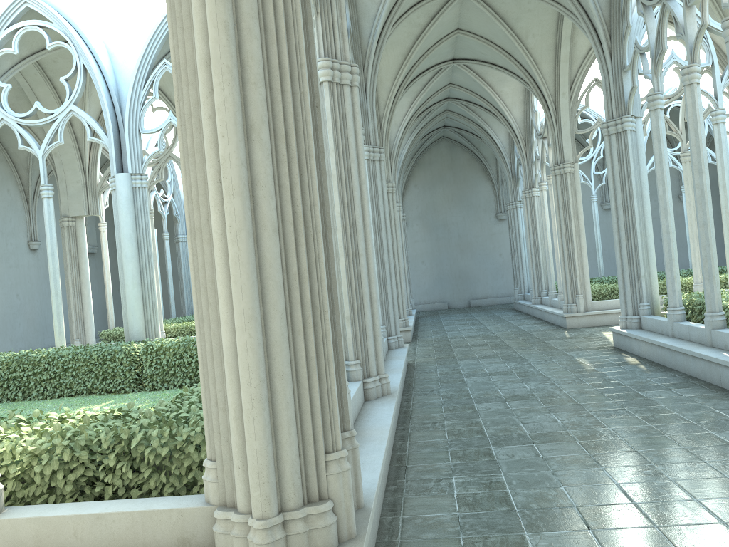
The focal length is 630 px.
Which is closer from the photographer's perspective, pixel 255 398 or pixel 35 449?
pixel 255 398

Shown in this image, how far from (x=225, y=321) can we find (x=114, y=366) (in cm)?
887

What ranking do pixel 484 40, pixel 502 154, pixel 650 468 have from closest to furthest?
pixel 650 468 → pixel 484 40 → pixel 502 154

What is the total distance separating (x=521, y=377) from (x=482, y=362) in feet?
5.94

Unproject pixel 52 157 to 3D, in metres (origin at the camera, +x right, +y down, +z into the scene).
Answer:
(-8.34, -3.09, 16.86)

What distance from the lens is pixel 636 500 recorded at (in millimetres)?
4267

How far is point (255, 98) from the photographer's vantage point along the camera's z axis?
3.05m

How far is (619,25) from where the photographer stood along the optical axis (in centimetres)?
1089

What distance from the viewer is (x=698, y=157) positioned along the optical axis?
8294mm

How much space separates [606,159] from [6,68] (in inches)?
477

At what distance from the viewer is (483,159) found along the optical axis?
27.9m

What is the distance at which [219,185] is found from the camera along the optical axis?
3062mm

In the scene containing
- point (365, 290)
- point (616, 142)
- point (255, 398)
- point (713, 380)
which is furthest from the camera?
point (616, 142)

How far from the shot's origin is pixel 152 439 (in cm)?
369

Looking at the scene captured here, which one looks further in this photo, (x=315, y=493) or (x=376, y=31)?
(x=376, y=31)

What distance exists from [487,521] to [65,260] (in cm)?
1559

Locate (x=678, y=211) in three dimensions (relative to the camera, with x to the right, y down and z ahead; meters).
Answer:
(13.78, -2.71, 27.74)

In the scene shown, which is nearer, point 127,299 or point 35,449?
point 35,449

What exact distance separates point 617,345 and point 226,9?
33.7ft

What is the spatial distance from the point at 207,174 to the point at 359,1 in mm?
9053

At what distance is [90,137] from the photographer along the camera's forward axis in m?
12.1

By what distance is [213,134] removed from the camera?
3065 mm

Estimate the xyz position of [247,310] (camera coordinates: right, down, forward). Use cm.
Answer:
(-55, 17, 296)
